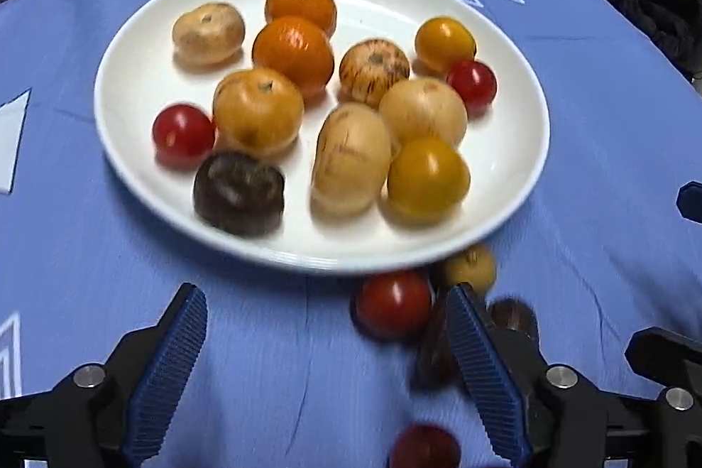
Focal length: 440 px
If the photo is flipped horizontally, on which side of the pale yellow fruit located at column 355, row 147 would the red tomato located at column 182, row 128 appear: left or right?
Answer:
right
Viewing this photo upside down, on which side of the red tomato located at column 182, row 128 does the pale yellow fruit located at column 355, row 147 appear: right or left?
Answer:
left
